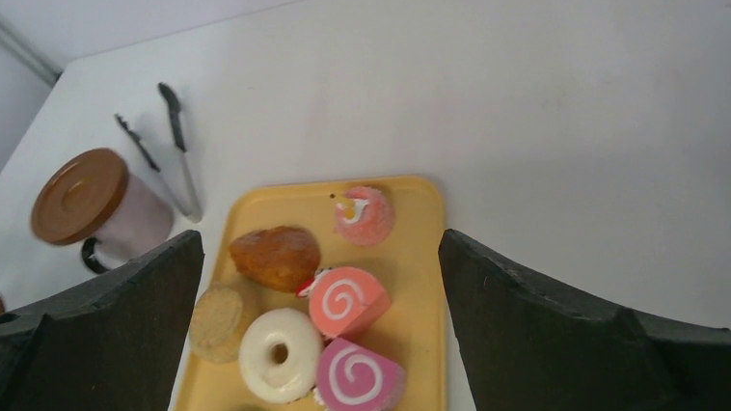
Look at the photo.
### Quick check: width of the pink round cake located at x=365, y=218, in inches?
roughly 2.1 in

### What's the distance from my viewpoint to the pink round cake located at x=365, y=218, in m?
roughly 0.359 m

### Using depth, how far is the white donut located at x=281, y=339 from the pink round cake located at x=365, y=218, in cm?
roughly 12.0 cm

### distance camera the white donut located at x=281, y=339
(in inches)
roughly 12.7 in

